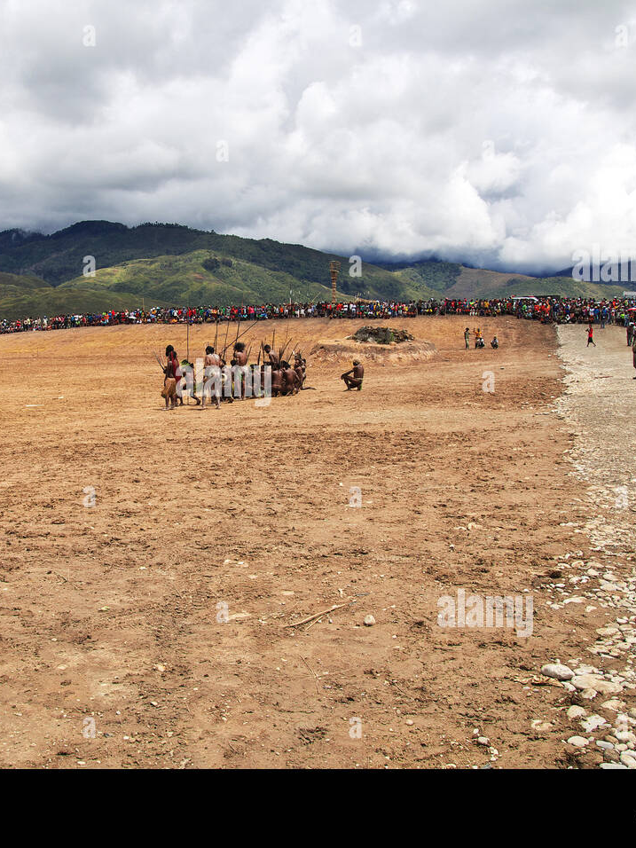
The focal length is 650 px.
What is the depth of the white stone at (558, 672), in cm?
452.0
